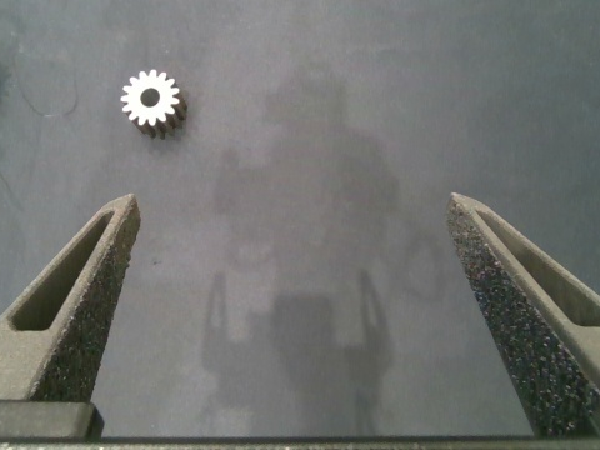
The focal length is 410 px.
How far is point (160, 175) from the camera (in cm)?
30.5
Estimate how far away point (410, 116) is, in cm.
30.0
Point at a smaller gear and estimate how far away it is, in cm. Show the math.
Pixel: (155, 106)
Edge pixels: (130, 79), (178, 126)
Size in pixels = sqrt((178 - 130)^2 + (126 - 79)^2) = 67 px
True size ≈ 4.7 cm
Depth = focal length * true size / size in pixels = 410 * 4.7 / 67 = 28.8 cm
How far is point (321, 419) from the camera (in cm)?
27.3
